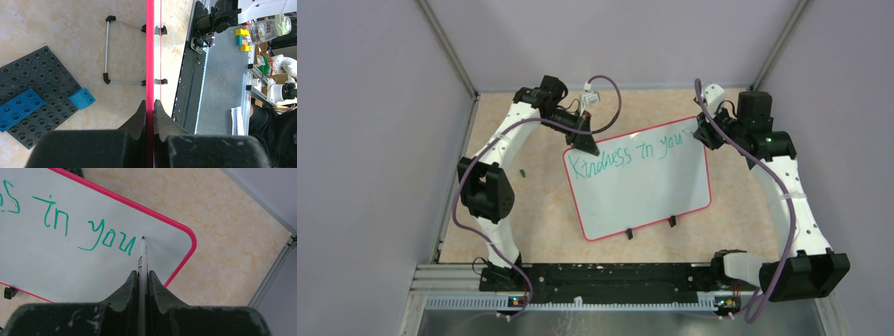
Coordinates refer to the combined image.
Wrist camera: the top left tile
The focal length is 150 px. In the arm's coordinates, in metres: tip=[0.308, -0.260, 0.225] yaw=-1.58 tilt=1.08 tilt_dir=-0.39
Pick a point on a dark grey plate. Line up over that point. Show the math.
Dark grey plate: at (43, 83)
Going straight down, the gripper lands at: (94, 100)
Gap right in the image ≈ -0.091 m
Gap up in the image ≈ 0.029 m
Image right, in the arm's axes = (cos(yaw), sin(yaw)) = (cos(-1.58), sin(-1.58)) = (-0.009, -1.000)
Image up, in the arm's axes = (-sin(yaw), cos(yaw)) = (1.000, -0.009)
Move = gap right × image right + gap up × image up = -0.091 × (-0.009, -1.000) + 0.029 × (1.000, -0.009) = (0.030, 0.091) m
Target = tip + move = (0.308, -0.260) + (0.030, 0.091) = (0.338, -0.169) m
Distance to move = √(0.030² + 0.091²) = 0.096 m
Lined up before the move (within 0.02 m)? 0.096 ≥ 0.02, so no
